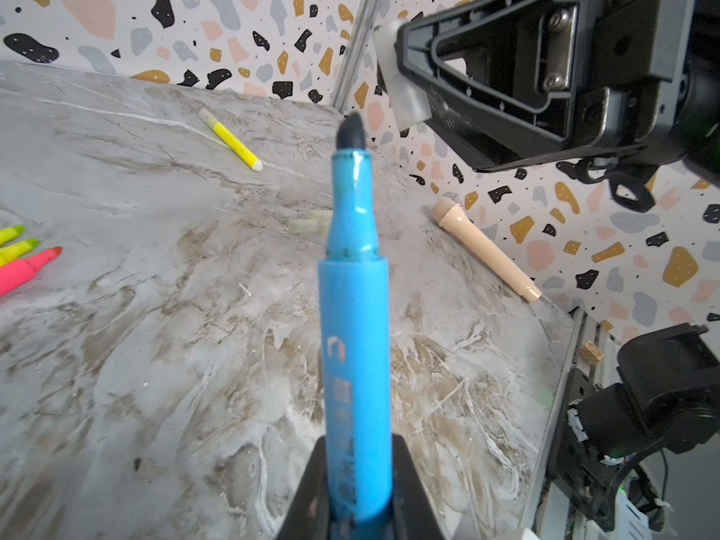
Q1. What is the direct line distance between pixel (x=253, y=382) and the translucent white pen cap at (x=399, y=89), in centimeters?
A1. 21.6 centimeters

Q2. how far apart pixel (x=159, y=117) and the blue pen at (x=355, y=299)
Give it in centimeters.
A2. 50.4 centimeters

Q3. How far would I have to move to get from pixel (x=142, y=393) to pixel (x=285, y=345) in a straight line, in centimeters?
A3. 10.6 centimeters

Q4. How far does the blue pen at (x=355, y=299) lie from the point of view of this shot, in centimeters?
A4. 5.8 centimeters

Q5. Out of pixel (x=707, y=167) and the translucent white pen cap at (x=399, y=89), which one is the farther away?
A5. pixel (x=707, y=167)

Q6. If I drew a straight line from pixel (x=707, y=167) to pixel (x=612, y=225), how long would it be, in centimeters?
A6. 44.0 centimeters

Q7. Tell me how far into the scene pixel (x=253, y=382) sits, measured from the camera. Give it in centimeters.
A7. 24.2 centimeters

